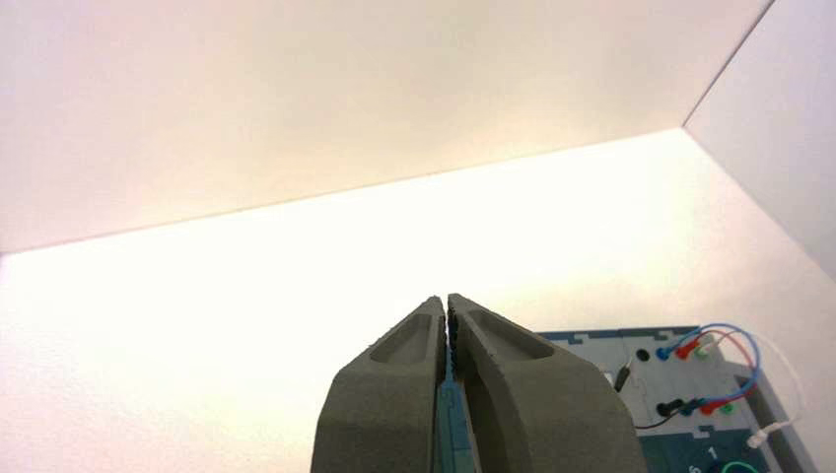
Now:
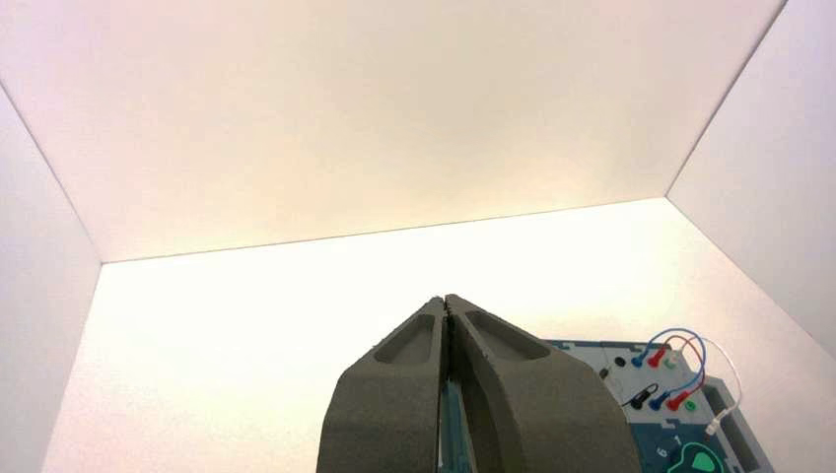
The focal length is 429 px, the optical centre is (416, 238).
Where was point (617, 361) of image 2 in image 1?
[639, 354]
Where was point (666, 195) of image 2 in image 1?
[684, 125]
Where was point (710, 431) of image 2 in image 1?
[753, 443]
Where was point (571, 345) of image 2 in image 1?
[584, 337]
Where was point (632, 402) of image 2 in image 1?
[658, 408]
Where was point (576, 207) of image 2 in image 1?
[580, 146]
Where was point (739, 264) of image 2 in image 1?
[767, 208]
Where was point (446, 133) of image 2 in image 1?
[423, 66]
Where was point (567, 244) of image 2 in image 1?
[571, 195]
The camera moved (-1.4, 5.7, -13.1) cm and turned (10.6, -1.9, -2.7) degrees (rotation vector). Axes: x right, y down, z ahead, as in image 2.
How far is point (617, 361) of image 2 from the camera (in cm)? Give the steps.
Match in image 1: (639, 354)
Lens distortion: small
Without the rotation = (639, 354) rotated by (-10.6, 1.9, 2.7) degrees = (667, 460)
Parallax in y = 460 − 361 = 99 px
Pixels from centre = 460 − 238 = 222 px
Depth = (focal length × move down − pixels from centre × move ahead) ÷ parallax = (429 × 5.7 − 222 × (-13.1)) ÷ 99 = (2445.3 − (-2908.2)) ÷ 99 = 5353.5 ÷ 99 = 54.1 cm
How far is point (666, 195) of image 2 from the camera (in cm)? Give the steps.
Match in image 1: (684, 125)
Lens distortion: small
Without the rotation = (684, 125) rotated by (-10.6, 1.9, 2.7) degrees = (699, 218)
Parallax in x = 699 − 666 = 33 px
Pixels from centre = 699 − 416 = 283 px
Depth = (focal length × move right − pixels from centre × move ahead) ÷ parallax = (429 × (-1.4) − 283 × (-13.1)) ÷ 33 = (-600.6 − (-3707.3)) ÷ 33 = 3106.7 ÷ 33 = 94.1 cm
